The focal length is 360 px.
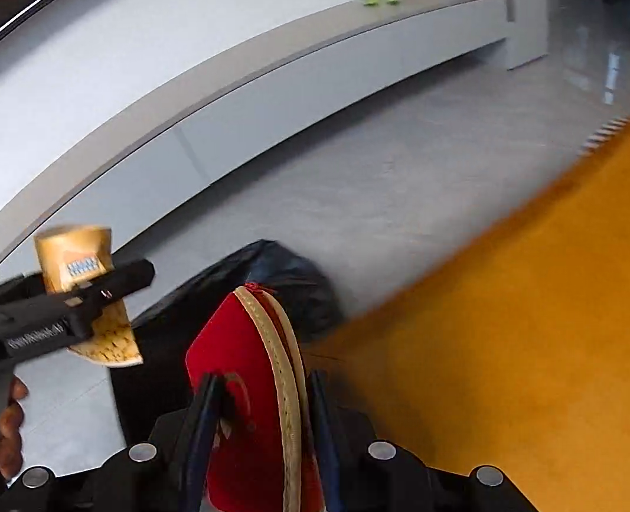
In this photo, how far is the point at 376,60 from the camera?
0.851 metres

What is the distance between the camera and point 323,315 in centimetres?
44.1

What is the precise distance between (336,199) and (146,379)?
615mm

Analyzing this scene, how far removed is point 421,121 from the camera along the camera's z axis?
1054 mm

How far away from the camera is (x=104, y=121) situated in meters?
0.793

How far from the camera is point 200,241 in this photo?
3.109ft

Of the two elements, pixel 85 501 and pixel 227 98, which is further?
pixel 227 98

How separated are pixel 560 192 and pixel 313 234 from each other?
65.9cm

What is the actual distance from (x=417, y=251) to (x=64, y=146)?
0.910 metres

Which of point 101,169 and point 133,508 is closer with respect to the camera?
point 133,508

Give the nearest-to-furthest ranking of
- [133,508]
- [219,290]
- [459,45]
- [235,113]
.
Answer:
1. [133,508]
2. [219,290]
3. [235,113]
4. [459,45]

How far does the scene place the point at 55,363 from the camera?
80.9cm

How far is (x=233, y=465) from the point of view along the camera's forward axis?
0.341 ft

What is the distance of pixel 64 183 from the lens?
0.645 m

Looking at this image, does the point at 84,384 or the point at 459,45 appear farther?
the point at 459,45

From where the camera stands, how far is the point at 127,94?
791 millimetres

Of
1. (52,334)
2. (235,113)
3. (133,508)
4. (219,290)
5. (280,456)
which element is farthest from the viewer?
(235,113)

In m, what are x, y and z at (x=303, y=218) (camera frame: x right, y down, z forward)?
(-0.028, -0.094, 0.902)

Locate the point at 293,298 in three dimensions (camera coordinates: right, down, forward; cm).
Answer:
(-3.0, 5.9, 50.5)

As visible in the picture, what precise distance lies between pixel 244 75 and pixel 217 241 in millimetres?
433

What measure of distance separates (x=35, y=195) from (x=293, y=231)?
645 millimetres

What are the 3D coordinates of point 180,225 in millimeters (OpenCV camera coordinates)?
(-394, -96, 1018)

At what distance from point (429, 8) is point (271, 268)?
35.07 inches
